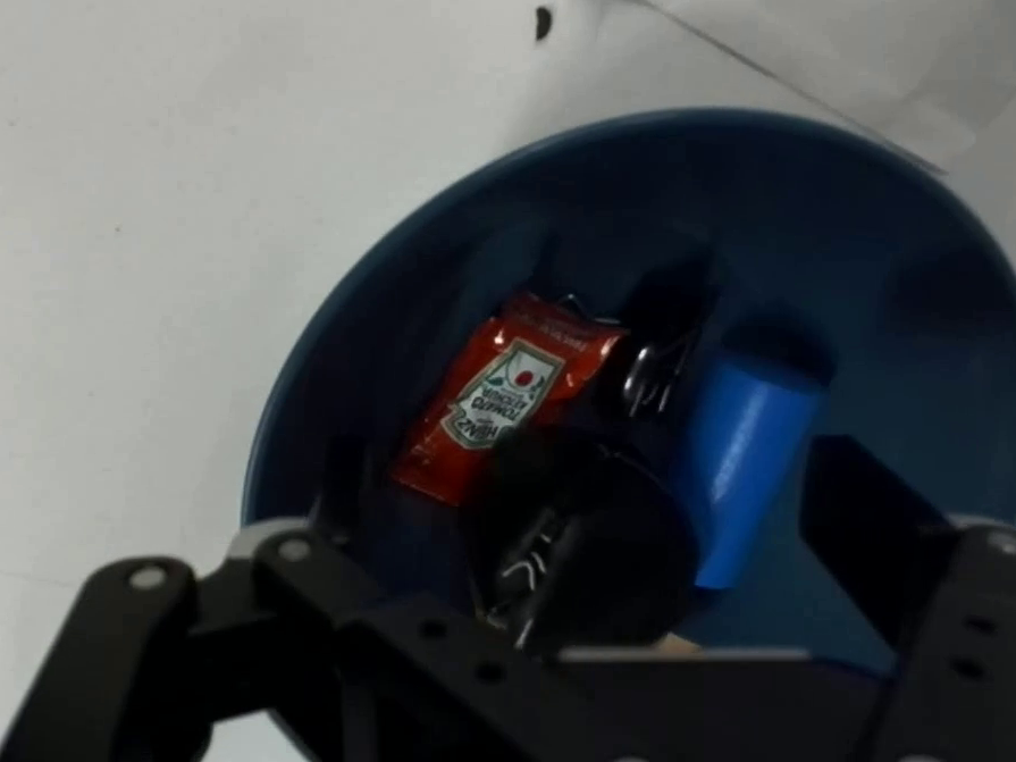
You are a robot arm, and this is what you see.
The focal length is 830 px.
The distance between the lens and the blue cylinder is 8 inches.
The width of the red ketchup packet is 1 inch.
